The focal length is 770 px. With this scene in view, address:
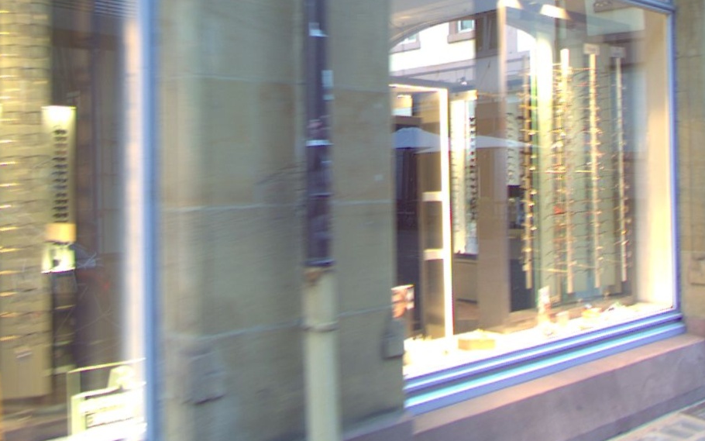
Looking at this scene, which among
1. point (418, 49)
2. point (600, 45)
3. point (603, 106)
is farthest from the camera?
point (418, 49)

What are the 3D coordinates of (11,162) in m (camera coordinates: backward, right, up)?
(-2.68, -1.25, 0.20)

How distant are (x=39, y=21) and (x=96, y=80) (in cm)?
32

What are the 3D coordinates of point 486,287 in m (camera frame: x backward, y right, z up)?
(-9.27, 1.52, -0.73)

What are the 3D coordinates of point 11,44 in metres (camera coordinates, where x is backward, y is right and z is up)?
(-2.66, -1.25, 0.62)

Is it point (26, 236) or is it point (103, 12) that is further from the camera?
point (103, 12)

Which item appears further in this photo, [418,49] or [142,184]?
[418,49]

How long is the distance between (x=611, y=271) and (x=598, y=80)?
134cm

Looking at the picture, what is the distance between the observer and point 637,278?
19.3 feet

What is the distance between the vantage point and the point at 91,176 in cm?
282

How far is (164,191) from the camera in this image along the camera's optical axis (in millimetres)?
2723

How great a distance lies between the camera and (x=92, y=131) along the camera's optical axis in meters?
2.82

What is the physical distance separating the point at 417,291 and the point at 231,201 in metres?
7.31

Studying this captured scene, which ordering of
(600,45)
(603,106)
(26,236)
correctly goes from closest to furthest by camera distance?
(26,236), (600,45), (603,106)

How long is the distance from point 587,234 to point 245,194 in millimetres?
3425

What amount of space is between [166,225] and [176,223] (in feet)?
0.19

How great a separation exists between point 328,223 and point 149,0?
3.50ft

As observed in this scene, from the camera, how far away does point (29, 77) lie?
274 centimetres

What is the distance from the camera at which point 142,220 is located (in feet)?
8.98

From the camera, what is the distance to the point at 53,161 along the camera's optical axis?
9.00 ft

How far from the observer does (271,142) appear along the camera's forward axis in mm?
2832

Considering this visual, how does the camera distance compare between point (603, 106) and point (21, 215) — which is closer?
point (21, 215)

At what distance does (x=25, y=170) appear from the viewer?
2.73m
